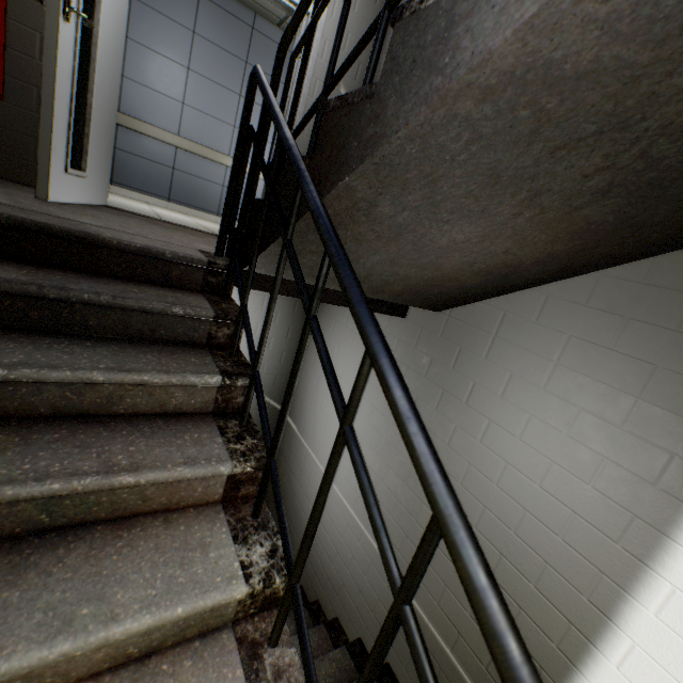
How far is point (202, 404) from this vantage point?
1.36 metres

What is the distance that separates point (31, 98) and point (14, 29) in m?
0.39

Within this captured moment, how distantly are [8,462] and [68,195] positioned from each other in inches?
77.3

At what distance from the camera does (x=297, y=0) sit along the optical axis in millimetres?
2971

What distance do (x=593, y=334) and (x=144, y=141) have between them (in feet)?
21.2

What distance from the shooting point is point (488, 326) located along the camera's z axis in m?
2.24

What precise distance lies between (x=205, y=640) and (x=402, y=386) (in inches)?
37.3

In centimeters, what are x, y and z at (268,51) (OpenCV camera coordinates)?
(-123, -486, 572)

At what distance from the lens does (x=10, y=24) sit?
226 centimetres

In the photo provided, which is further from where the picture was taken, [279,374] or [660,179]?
[279,374]

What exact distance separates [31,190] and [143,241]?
4.67 ft

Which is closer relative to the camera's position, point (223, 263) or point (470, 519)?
point (223, 263)

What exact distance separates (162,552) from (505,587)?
197 centimetres

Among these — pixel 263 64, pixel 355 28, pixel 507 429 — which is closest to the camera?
pixel 507 429

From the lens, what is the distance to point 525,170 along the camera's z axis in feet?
3.24

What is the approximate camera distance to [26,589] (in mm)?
801

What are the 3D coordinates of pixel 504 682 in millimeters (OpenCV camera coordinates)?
(213, 446, 447)

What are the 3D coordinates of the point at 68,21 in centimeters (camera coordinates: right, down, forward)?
(-141, -165, 176)

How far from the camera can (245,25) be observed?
5.45m

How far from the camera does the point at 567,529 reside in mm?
1767

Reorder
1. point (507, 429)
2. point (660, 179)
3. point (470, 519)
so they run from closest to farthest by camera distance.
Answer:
1. point (660, 179)
2. point (507, 429)
3. point (470, 519)

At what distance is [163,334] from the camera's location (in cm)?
147

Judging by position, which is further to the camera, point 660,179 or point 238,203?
point 238,203
